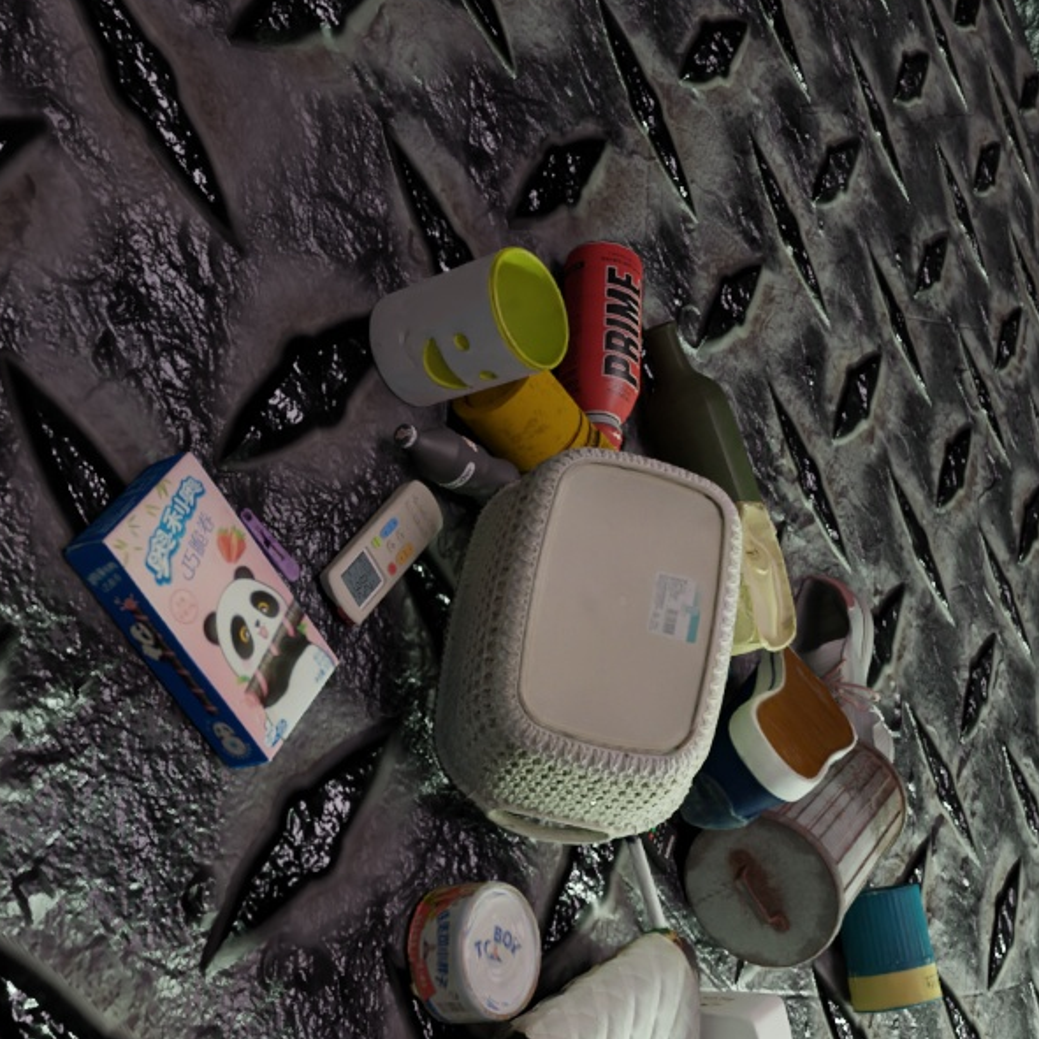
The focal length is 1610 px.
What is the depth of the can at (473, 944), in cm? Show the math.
Opposite edges: (473, 882), (473, 1024)
True size across the line of sight ≈ 8.8 cm
Size in the image = 1024 − 882 = 142 px
Depth = focal length × true size ÷ size in the image = 1610 × 8.8 ÷ 142 = 99.8 cm
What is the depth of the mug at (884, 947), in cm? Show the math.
Opposite edges: (874, 888), (897, 1009)
True size across the line of sight ≈ 11.4 cm
Size in the image = √((897 − 874)² + (1009 − 888)²) = 123 px
Depth = focal length × true size ÷ size in the image = 1610 × 11.4 ÷ 123 = 149.2 cm
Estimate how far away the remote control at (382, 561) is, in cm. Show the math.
Opposite edges: (434, 495), (334, 605)
True size across the line of sight ≈ 9.5 cm
Size in the image = √((434 − 334)² + (605 − 495)²) = 149 px
Depth = focal length × true size ÷ size in the image = 1610 × 9.5 ÷ 149 = 102.7 cm
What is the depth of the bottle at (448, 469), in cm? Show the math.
Opposite edges: (395, 430), (507, 486)
True size across the line of sight ≈ 8.4 cm
Size in the image = √((507 − 395)² + (486 − 430)²) = 125 px
Depth = focal length × true size ÷ size in the image = 1610 × 8.4 ÷ 125 = 108.2 cm
